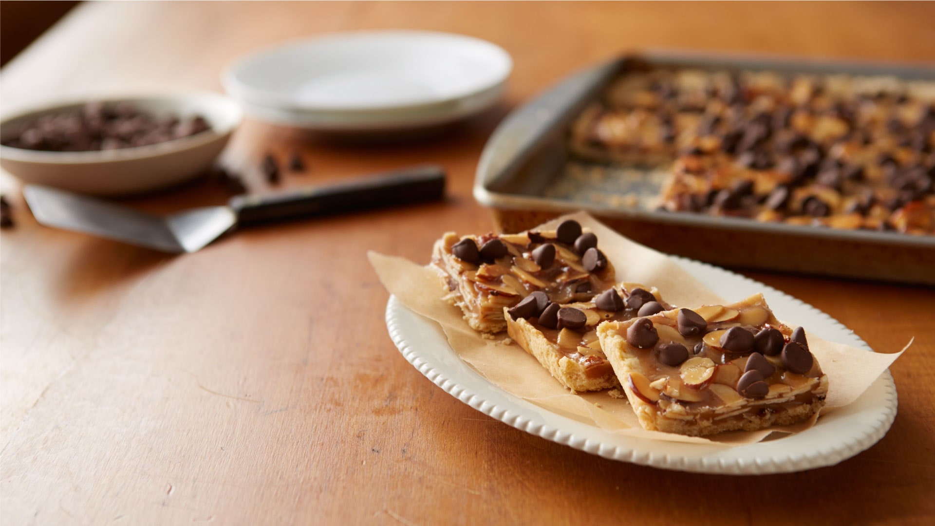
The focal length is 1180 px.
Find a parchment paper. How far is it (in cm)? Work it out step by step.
Pixel: (599, 403)
Opposite edges: (386, 287), (872, 381)
Size in the image = sqrt((872 - 386)^2 + (381 - 287)^2) = 495 px
Actual size ≈ 19.5 cm
Depth = focal length * actual size / size in the image = 1180 * 19.5 / 495 = 46.5 cm
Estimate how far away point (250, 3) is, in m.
1.058
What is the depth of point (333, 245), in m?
0.601
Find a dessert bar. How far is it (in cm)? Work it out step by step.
Pixel: (715, 369)
Opposite edges: (607, 358), (828, 382)
Size in the image = sqrt((828 - 607)^2 + (382 - 358)^2) = 222 px
Actual size ≈ 8.0 cm
Depth = focal length * actual size / size in the image = 1180 * 8.0 / 222 = 42.5 cm
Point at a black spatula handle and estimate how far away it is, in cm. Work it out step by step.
Pixel: (344, 195)
Opposite edges: (235, 212), (443, 179)
Size in the image = sqrt((443 - 235)^2 + (212 - 179)^2) = 211 px
Actual size ≈ 11.2 cm
Depth = focal length * actual size / size in the image = 1180 * 11.2 / 211 = 62.6 cm
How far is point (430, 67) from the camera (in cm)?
80.5
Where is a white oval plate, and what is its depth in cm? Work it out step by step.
Pixel: (655, 452)
Opposite edges: (401, 351), (895, 415)
Size in the image = sqrt((895 - 401)^2 + (415 - 351)^2) = 498 px
Actual size ≈ 17.6 cm
Depth = focal length * actual size / size in the image = 1180 * 17.6 / 498 = 41.7 cm
